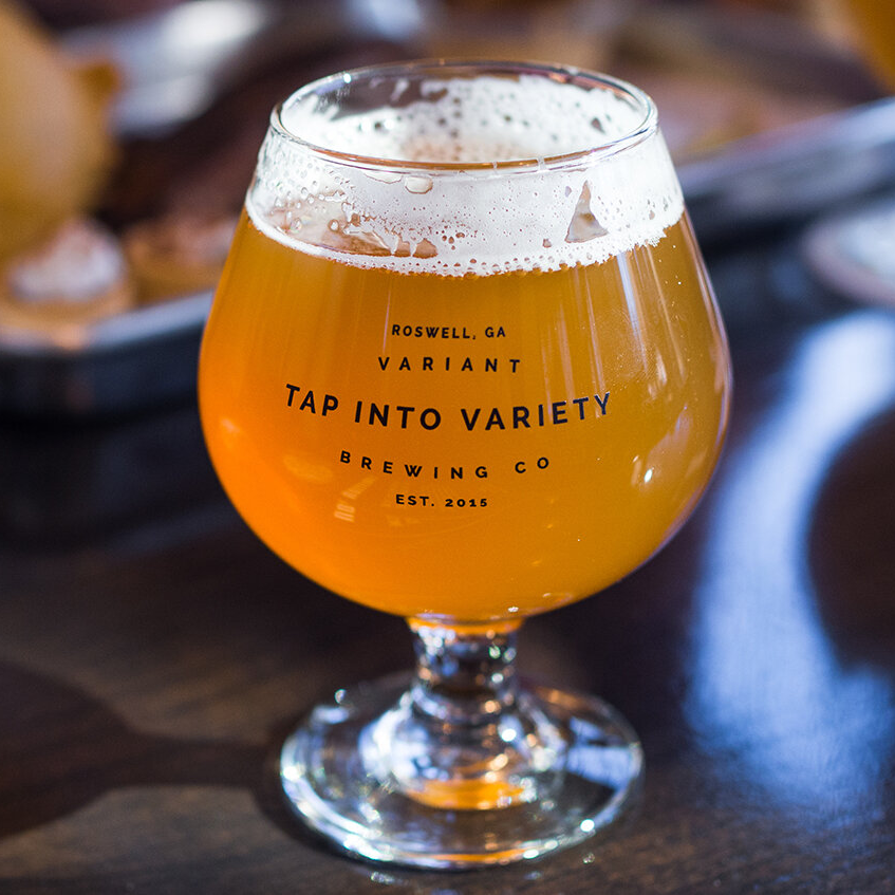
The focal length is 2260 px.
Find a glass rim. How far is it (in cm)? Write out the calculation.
Location: (482, 69)
Endpoints: (273, 116), (656, 113)
Span in pixels = √((656 - 273)² + (116 - 113)²) = 383 px
Actual span ≈ 6.8 cm
Distance = focal length × actual span / span in pixels = 2260 × 6.8 / 383 = 40.1 cm
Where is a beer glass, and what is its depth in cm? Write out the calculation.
Location: (466, 424)
Endpoints: (453, 866), (466, 69)
Span in pixels = √((466 - 453)² + (866 - 69)²) = 797 px
Actual span ≈ 13.8 cm
Distance = focal length × actual span / span in pixels = 2260 × 13.8 / 797 = 39.1 cm
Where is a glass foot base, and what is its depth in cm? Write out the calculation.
Location: (453, 834)
Endpoints: (282, 786), (640, 780)
Span in pixels = √((640 - 282)² + (786 - 780)²) = 358 px
Actual span ≈ 6.7 cm
Distance = focal length × actual span / span in pixels = 2260 × 6.7 / 358 = 42.3 cm
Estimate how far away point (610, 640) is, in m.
0.47
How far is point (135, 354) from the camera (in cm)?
55.2
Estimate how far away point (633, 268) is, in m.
0.38
